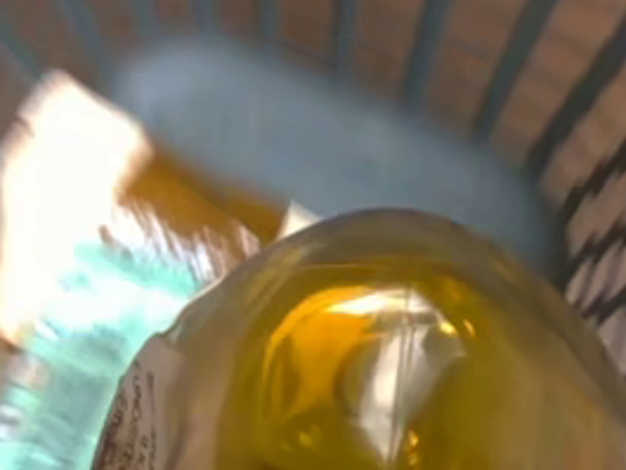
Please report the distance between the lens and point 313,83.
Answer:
Around 368 millimetres.
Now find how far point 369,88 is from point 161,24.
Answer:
The distance is about 98 millimetres.
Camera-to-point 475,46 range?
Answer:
303 millimetres.
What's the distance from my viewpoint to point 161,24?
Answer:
Around 358 millimetres.
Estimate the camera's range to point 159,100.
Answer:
Roughly 369 millimetres from the viewpoint.
